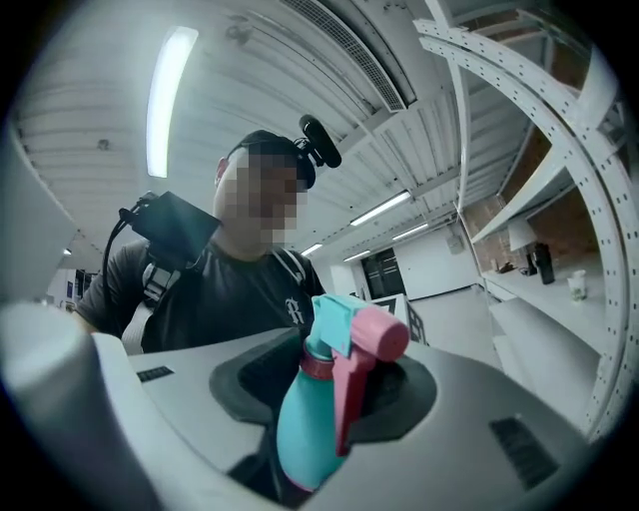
Seen from the camera, the point at x=199, y=149 lies at a depth of 1134mm.
The camera is separated from the point at x=211, y=162 by 1341mm.
The distance from the camera to the point at x=417, y=142 is 1643mm.
